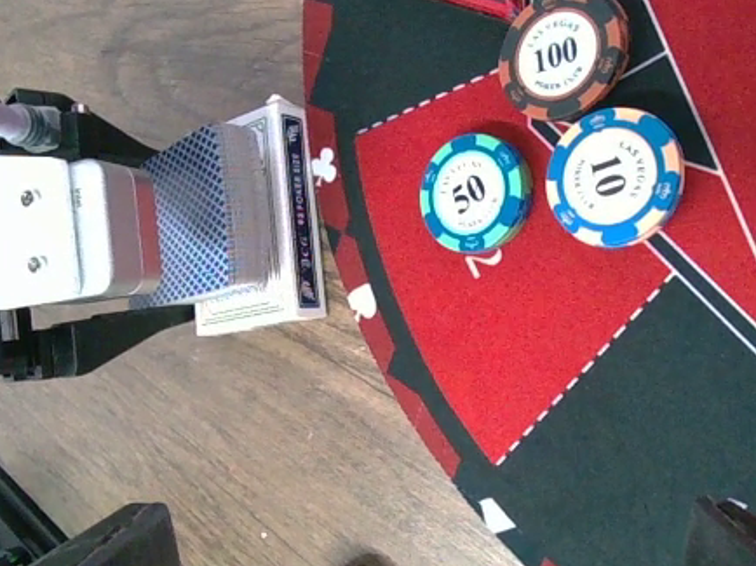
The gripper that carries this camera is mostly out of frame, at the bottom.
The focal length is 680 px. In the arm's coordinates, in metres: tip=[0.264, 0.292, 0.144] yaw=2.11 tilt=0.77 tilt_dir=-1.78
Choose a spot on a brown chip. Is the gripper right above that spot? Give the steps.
Brown chip: pixel (563, 51)
Where the gripper would land: (681, 434)
Error right in the picture ≈ -0.027 m
Error up in the picture ≈ 0.114 m
Picture right, in the arm's axes = (cos(yaw), sin(yaw)) = (cos(2.11), sin(2.11)) = (-0.513, 0.858)
Picture up, in the arm's axes = (-sin(yaw), cos(yaw)) = (-0.858, -0.513)
Move = error right · picture right + error up · picture up = -0.027 · (-0.513, 0.858) + 0.114 · (-0.858, -0.513) = (-0.084, -0.082) m
New position = tip + move = (0.264, 0.292) + (-0.084, -0.082) = (0.180, 0.210) m
Distance to move = √((-0.084)² + (-0.082)²) = 0.117 m
Lined up (within 0.02 m)? 0.117 ≥ 0.02, so no
